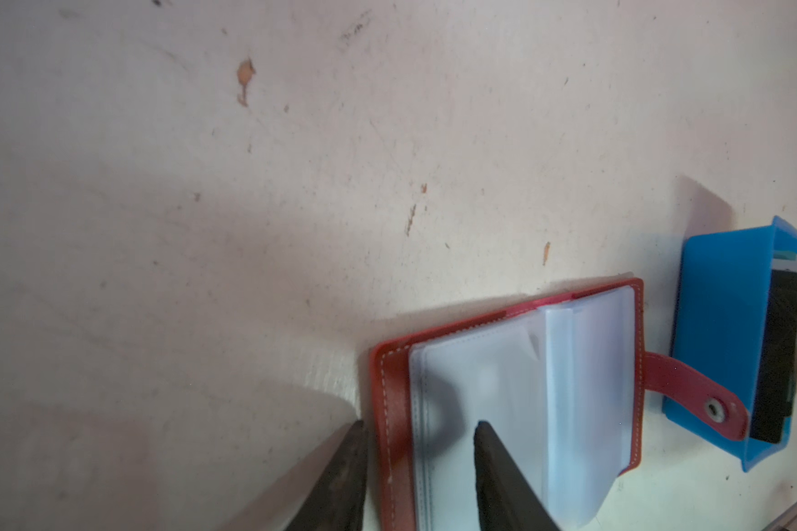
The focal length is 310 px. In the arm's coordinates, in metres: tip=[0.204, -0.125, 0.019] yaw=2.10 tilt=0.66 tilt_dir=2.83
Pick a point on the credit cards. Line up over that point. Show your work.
Credit cards: pixel (780, 353)
Going straight down, the gripper lands at: (414, 439)
Gap right in the picture ≈ 0.221 m
Gap up in the picture ≈ 0.002 m
Picture right, in the arm's axes = (cos(yaw), sin(yaw)) = (cos(2.10), sin(2.10)) = (-0.505, 0.863)
Picture up, in the arm's axes = (-sin(yaw), cos(yaw)) = (-0.863, -0.505)
Move = gap right × picture right + gap up × picture up = 0.221 × (-0.505, 0.863) + 0.002 × (-0.863, -0.505) = (-0.113, 0.190) m
Goal = tip + move = (0.204, -0.125) + (-0.113, 0.190) = (0.091, 0.065) m
Distance to move = √((-0.113)² + 0.190²) = 0.221 m
Lined up to begin with (within 0.02 m)? 0.221 ≥ 0.02, so no
